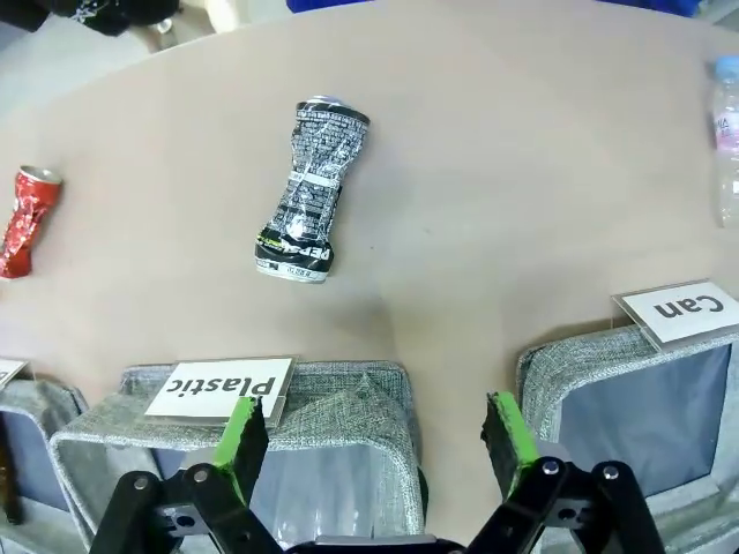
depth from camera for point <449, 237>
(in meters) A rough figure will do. Depth: 0.32 meters.
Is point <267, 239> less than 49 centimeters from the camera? yes
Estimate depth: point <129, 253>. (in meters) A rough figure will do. 0.34 meters, roughly.
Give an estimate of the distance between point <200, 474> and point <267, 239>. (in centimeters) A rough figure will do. I'd say 21 centimeters.
